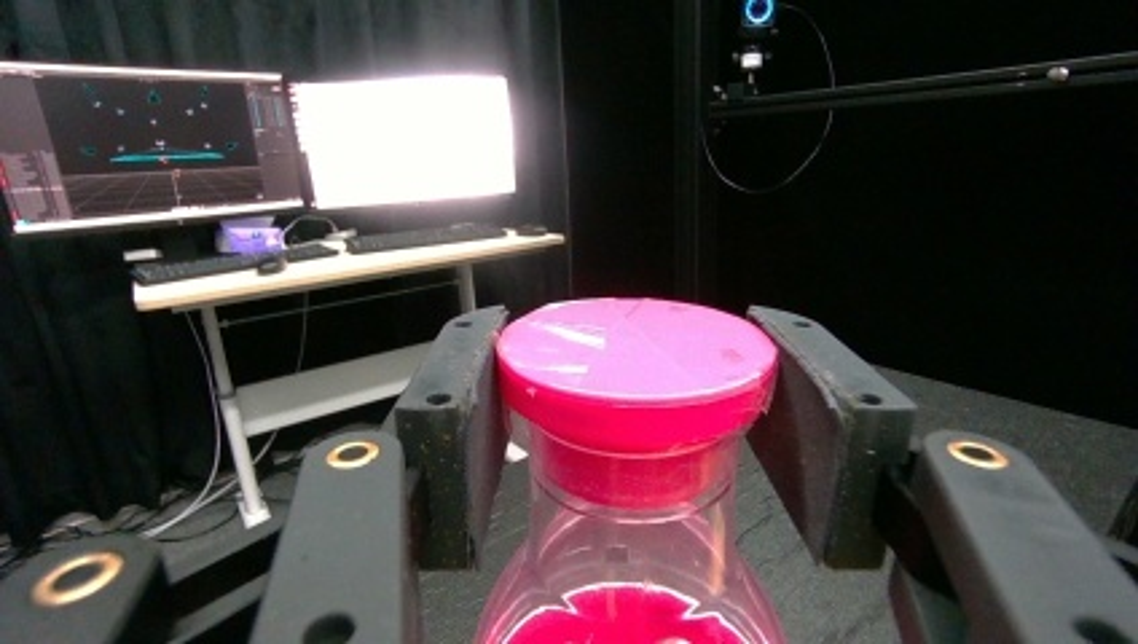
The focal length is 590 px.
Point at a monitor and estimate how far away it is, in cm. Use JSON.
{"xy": [140, 146], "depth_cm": 135.8}
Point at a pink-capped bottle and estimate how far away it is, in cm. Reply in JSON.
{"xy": [637, 377], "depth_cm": 7.6}
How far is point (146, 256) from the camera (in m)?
1.452
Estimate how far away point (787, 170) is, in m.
1.282
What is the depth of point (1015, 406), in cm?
32.0
